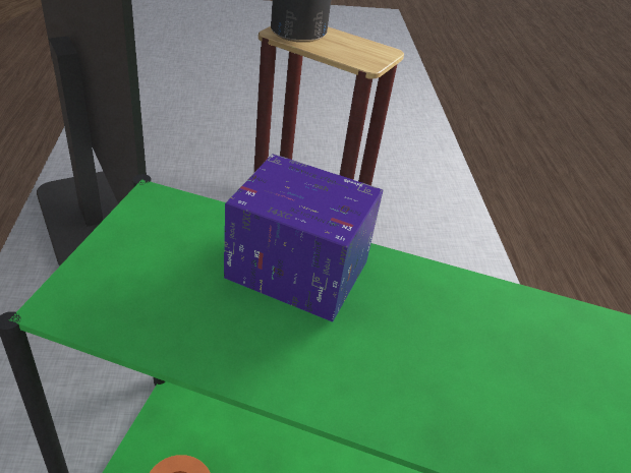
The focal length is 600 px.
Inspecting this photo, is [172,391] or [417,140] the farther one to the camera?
[417,140]

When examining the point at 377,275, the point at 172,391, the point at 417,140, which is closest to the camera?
the point at 377,275

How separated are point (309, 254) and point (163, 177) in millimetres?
689

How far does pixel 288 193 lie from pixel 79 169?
0.522 meters

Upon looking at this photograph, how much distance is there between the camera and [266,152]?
2.881 ft

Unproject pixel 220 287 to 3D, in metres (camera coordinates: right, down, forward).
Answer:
(-0.068, 0.037, 0.428)

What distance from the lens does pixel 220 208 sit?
497 mm

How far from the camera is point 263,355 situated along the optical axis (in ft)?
1.267

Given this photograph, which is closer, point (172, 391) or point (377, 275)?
point (377, 275)

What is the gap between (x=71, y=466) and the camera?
2.009 feet

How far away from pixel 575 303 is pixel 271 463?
0.356 metres

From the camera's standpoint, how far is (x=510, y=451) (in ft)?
1.169

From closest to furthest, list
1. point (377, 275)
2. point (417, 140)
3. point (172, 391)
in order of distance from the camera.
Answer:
1. point (377, 275)
2. point (172, 391)
3. point (417, 140)

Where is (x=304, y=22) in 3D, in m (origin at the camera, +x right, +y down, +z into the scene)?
(-0.013, -0.265, 0.746)

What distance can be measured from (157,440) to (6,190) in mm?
1909

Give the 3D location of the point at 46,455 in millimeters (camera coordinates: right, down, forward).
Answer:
(-220, 179, 477)

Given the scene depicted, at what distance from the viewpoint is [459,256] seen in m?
0.944

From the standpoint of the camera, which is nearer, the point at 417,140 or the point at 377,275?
the point at 377,275

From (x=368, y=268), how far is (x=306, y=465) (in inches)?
11.40

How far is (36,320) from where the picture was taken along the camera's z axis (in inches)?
15.15

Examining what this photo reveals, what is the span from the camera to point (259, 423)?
67.3cm

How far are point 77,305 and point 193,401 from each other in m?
0.320

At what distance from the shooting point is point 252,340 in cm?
39.5
